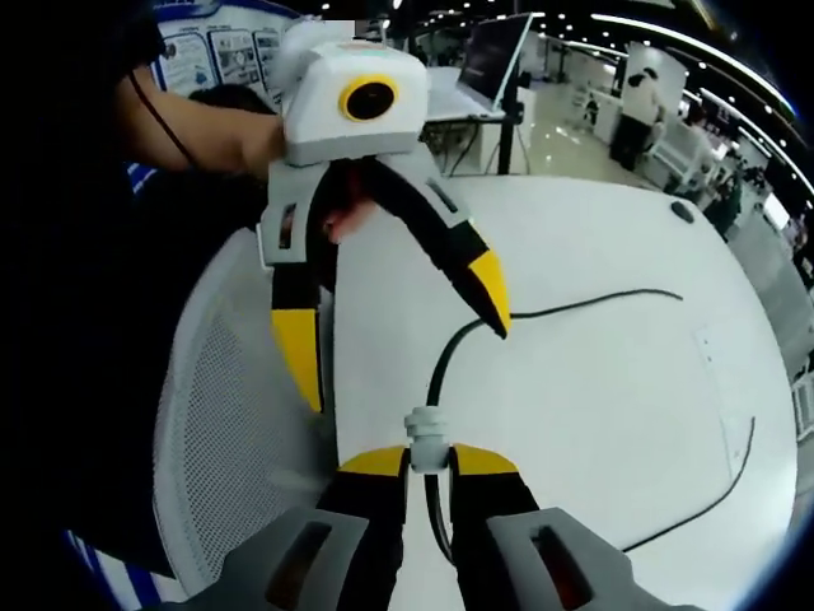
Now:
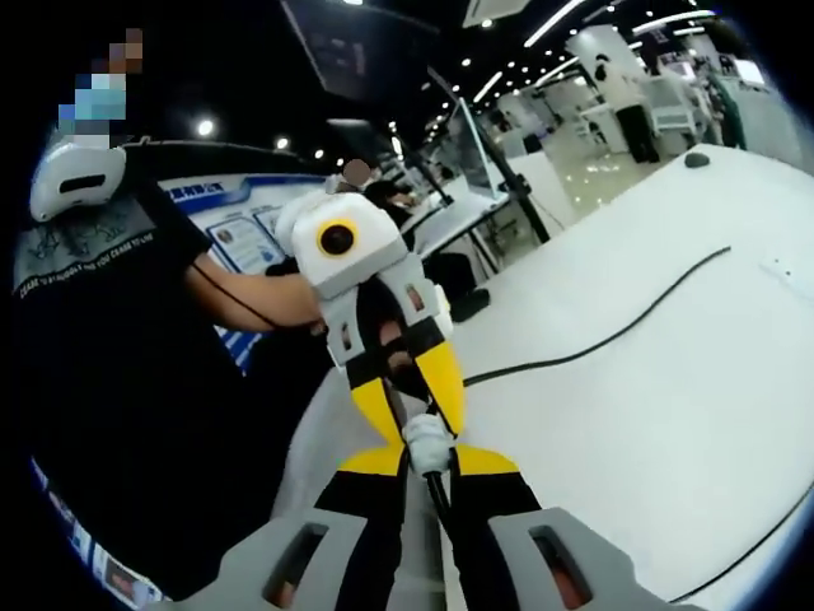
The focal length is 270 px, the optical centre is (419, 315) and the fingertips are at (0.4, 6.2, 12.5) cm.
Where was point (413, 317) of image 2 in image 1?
[451, 218]
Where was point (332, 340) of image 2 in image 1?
[267, 220]
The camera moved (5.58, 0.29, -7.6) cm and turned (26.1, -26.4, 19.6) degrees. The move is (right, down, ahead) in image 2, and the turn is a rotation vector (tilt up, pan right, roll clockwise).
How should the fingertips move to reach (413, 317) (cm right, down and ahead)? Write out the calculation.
In image 1: (451, 218)
Lens distortion: small
With the camera's turn undone = (451, 218) rotated by (-26.1, 26.4, -19.6) degrees = (569, 312)
Shift in x = 569 − 413 = 156 px
Pixels from centre = 569 − 419 = 150 px
Depth = (focal length × move right − pixels from centre × move ahead) / shift = (270 × 5.58 − 150 × (-7.6)) / 156 = (1506.6 − (-1140)) / 156 = 2646.6 / 156 = 17.0 cm
Right of the camera = (x − centre x) × depth / focal length = (413 − 419) × 17.0 / 270 = -0.4 cm
Down from the camera = (y − centre y) × depth / focal length = (317 − 315) × 17.0 / 270 = 0.1 cm
From the fingertips = (right, down, depth) − fingertips = (-0.4, 0.1, 17.0) − (0.4, 6.2, 12.5) = (-0.8, -6.1, 4.5) cm
Would closing now pinch that exact spot? no
